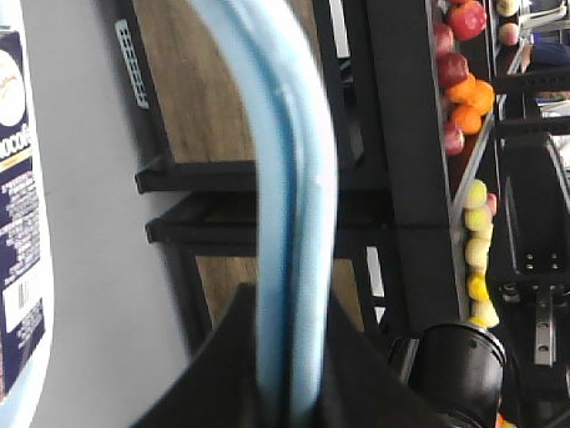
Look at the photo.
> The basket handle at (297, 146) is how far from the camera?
0.08 m
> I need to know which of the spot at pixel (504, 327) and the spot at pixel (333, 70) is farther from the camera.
the spot at pixel (333, 70)
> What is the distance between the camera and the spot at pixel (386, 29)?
1.00 m
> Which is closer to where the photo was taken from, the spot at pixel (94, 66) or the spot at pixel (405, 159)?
the spot at pixel (405, 159)
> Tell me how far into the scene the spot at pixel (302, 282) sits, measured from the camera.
0.09 m
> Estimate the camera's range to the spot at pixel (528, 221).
0.33 m
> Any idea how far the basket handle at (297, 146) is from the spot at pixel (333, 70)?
1.10 m
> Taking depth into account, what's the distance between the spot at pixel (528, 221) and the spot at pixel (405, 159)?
0.76 m
